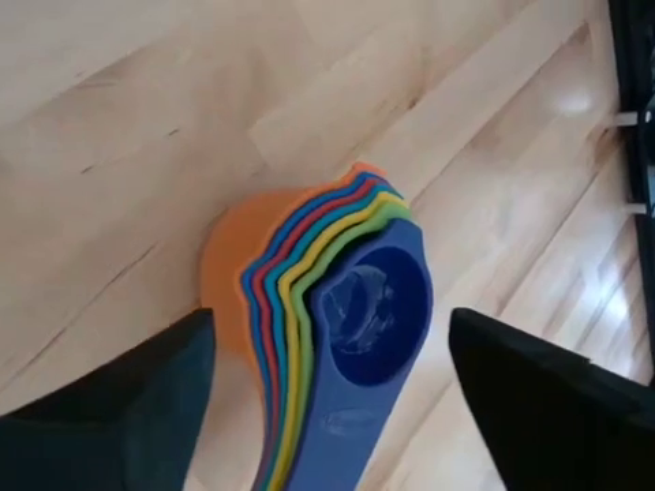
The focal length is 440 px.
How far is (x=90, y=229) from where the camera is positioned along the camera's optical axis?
0.508ft

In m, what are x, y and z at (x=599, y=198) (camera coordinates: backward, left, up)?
(-0.455, -0.269, 0.047)

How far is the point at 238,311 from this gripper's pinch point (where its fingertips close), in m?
0.05

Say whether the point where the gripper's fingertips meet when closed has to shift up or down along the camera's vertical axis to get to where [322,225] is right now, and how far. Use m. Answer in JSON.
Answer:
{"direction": "up", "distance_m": 0.026}

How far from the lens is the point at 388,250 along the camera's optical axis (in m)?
0.16

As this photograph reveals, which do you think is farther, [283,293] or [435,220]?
[435,220]

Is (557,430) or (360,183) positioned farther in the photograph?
(360,183)

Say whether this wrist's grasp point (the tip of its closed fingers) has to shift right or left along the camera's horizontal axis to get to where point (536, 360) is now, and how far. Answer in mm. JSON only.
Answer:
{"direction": "right", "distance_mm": 33}

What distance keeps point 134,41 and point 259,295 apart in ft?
0.34

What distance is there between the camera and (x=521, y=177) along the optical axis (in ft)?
1.15

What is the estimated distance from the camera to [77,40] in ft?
0.47

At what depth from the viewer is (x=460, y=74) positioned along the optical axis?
0.936 ft

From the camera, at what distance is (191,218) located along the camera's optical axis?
18.0 centimetres

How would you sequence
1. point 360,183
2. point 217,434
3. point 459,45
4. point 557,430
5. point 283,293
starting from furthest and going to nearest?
point 459,45 > point 217,434 > point 360,183 > point 283,293 > point 557,430

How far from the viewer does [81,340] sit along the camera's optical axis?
15.8 centimetres

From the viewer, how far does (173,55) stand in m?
0.17

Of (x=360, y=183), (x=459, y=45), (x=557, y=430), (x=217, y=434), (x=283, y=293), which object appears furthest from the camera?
(x=459, y=45)

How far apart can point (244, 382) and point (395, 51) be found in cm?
19.1

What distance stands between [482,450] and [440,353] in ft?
0.40

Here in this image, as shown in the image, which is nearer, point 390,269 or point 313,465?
point 313,465

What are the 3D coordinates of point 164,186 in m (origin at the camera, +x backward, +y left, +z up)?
(-0.171, 0.064, 0.023)

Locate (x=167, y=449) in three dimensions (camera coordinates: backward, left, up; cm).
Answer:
(-7.3, 2.7, -3.5)

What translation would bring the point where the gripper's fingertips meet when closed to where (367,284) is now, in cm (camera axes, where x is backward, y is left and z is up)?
(-5.6, -1.2, 0.5)

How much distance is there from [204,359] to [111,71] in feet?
0.39

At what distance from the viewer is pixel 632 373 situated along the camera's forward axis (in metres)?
0.61

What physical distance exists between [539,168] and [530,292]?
0.339 feet

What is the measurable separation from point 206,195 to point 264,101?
0.164ft
